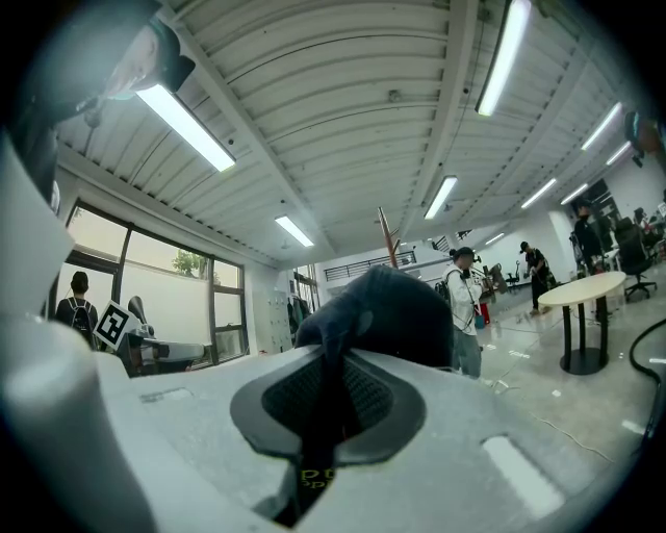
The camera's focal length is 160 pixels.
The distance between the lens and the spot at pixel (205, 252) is 2.66 meters.
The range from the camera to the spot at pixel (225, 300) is 2.96 meters.
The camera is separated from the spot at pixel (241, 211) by 2.31 meters.
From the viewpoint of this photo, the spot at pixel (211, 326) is 2.45 meters away.
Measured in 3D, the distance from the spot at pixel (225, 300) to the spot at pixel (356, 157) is 3.58 meters.
